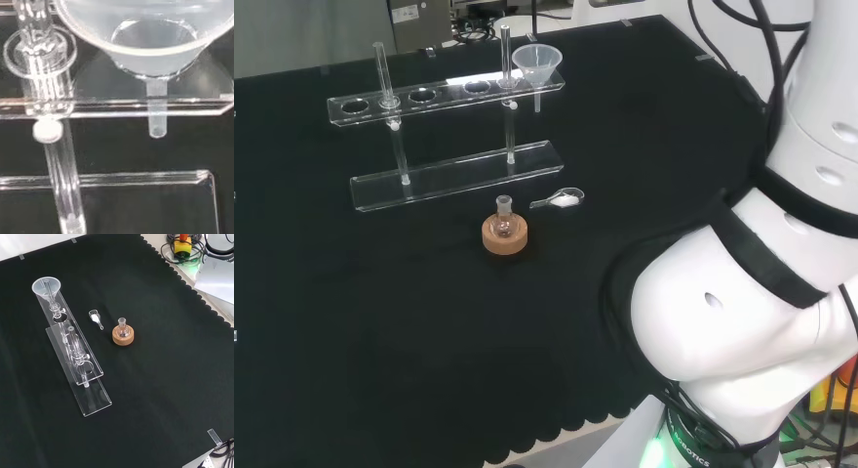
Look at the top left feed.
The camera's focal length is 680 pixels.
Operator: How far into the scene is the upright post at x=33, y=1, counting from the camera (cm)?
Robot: About 31.3 cm from the camera.
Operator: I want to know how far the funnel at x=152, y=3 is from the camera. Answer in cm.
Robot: That's 34.7 cm.
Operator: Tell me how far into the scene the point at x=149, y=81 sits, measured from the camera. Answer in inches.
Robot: Looks like 12.6 in.
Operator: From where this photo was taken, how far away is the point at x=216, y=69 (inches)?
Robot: It's 12.7 in away.
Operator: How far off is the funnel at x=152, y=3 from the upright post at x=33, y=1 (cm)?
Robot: Around 6.6 cm.
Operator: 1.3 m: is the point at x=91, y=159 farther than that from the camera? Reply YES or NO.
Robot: NO.
